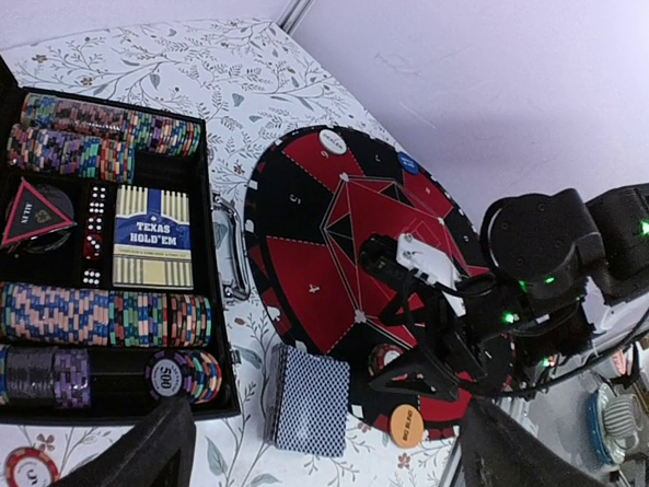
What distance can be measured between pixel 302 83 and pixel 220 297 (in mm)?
445

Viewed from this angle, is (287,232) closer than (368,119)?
Yes

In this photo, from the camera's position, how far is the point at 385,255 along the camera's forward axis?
273 mm

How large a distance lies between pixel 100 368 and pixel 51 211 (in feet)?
0.413

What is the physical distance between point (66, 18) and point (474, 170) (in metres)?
0.726

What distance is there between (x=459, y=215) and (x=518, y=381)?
32.0 centimetres

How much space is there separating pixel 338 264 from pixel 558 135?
0.484m

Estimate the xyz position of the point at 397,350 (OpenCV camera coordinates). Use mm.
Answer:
(75, 110, 368)

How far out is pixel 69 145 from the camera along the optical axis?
0.827ft

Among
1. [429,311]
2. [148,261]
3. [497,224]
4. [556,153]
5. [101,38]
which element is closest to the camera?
[497,224]

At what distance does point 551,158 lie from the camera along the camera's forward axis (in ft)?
1.941

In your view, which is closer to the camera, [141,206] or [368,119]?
[141,206]

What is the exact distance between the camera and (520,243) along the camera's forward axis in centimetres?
21.0

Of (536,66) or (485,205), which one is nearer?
(536,66)

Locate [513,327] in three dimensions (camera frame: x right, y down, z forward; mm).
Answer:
(152, 69, 269)

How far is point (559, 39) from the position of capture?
0.487 metres

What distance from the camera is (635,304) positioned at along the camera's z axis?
0.371 meters

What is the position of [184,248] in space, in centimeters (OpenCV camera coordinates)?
(-11.6, 0.5, 29.4)

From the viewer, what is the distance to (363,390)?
351mm

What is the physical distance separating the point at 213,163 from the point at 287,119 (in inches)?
6.45

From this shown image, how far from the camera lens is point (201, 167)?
1.103 feet

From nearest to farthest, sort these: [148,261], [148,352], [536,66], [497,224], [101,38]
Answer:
[497,224] < [148,352] < [148,261] < [101,38] < [536,66]

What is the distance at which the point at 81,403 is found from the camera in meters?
0.184
